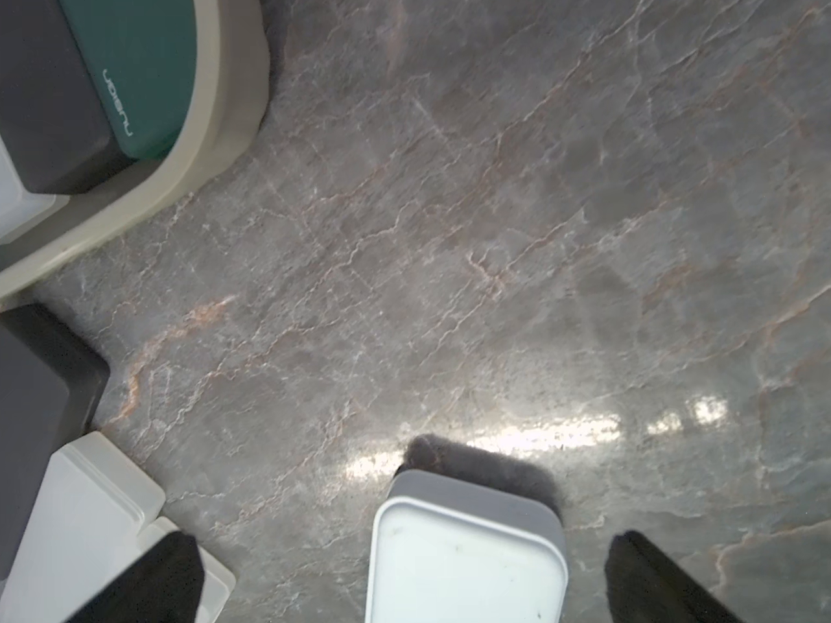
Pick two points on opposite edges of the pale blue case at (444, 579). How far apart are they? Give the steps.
Real span ≈ 8.9 cm
Edges: (368, 573), (567, 589)
Span in pixels = √((567 − 368)² + (589 − 573)²) = 200 px
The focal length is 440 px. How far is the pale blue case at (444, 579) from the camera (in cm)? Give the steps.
Depth = focal length × real span / span in pixels = 440 × 8.9 / 200 = 19.6 cm
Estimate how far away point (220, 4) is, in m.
0.139
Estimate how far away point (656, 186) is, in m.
0.169
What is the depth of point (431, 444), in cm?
22.1
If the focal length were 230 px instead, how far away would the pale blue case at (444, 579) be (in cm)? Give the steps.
Depth = focal length × real span / span in pixels = 230 × 8.9 / 200 = 10.2 cm
